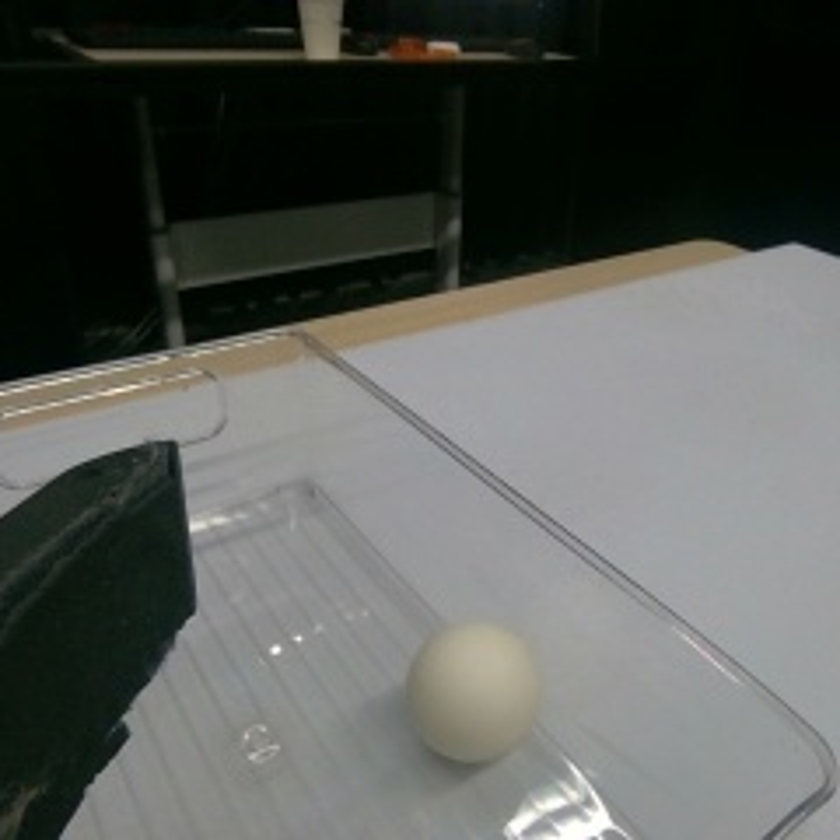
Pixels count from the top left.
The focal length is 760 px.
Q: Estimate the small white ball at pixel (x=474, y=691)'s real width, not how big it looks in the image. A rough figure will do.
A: My estimate is 4cm.
